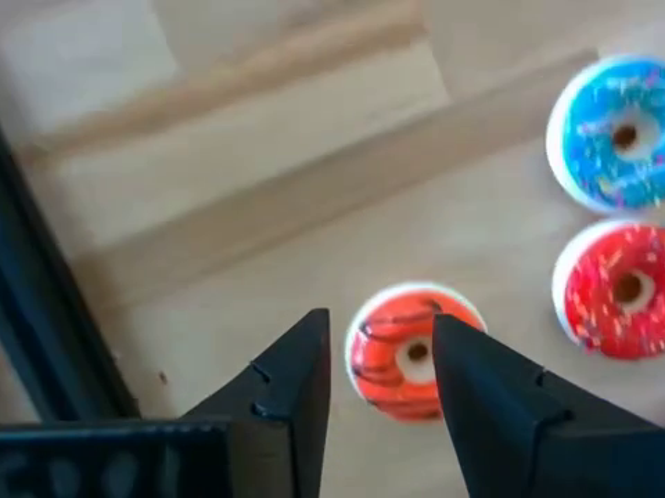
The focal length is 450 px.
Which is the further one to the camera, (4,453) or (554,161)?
(554,161)

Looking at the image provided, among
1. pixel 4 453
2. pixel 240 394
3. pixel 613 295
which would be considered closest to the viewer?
pixel 4 453

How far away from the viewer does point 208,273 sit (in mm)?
168

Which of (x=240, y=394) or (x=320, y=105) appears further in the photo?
(x=320, y=105)

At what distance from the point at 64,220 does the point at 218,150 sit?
0.203ft

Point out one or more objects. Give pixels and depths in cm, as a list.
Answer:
- red sprinkled donut (629, 288): 15.7 cm

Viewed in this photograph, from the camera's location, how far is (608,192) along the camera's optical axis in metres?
0.152

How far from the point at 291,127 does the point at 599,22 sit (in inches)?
4.77

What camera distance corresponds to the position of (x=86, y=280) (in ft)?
0.553

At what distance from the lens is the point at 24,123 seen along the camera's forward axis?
164mm

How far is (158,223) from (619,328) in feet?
0.558

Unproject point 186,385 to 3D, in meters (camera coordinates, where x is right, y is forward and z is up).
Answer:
(-0.055, 0.171, -0.052)

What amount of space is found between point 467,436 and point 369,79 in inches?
4.99

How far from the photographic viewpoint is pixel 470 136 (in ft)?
0.544

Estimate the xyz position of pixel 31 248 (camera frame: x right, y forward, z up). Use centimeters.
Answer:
(-11.0, 16.6, 0.0)

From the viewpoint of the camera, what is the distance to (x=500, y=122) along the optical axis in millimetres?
166

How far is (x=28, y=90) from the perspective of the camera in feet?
0.539

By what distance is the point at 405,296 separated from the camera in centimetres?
16.3
